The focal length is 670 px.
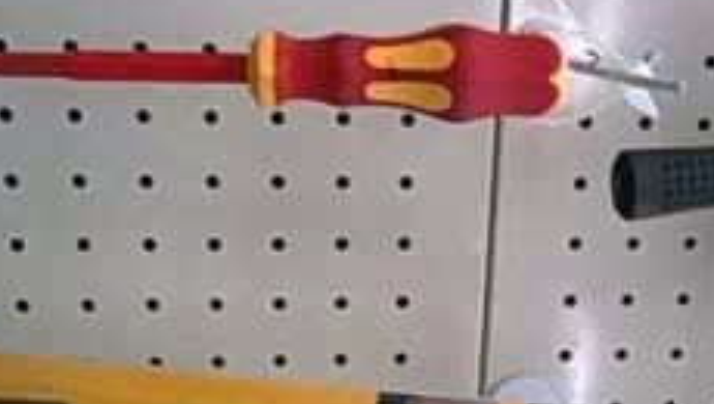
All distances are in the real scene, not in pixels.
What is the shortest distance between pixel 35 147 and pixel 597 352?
282 millimetres

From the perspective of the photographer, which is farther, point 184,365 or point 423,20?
point 184,365

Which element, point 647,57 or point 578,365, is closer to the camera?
point 647,57

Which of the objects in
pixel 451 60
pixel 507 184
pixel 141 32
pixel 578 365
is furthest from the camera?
pixel 578 365

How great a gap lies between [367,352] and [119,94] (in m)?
0.165

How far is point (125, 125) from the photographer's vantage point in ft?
0.978

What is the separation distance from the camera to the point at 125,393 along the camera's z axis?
240mm

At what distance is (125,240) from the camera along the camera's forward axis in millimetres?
310

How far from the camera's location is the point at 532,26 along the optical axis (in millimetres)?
294

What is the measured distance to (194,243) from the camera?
0.312 metres

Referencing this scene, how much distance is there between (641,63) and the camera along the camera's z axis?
0.988 ft

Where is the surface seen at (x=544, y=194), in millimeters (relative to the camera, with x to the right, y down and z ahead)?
(89, -4, 314)

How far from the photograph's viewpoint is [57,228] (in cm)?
30.7

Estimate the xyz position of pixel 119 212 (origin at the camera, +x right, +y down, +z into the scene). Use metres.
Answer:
(-0.106, 0.005, 0.307)

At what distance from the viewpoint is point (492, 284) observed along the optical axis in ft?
1.063

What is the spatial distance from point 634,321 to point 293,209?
17.9 cm

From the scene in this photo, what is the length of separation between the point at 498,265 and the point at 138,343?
0.174 m

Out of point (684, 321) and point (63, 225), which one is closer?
point (63, 225)

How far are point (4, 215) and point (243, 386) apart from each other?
146mm

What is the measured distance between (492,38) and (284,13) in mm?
118

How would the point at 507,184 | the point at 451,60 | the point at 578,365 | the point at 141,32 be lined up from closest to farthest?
1. the point at 451,60
2. the point at 141,32
3. the point at 507,184
4. the point at 578,365

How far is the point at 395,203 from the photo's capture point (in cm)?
31.2

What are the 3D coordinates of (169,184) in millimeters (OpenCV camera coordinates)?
(-84, -8, 305)
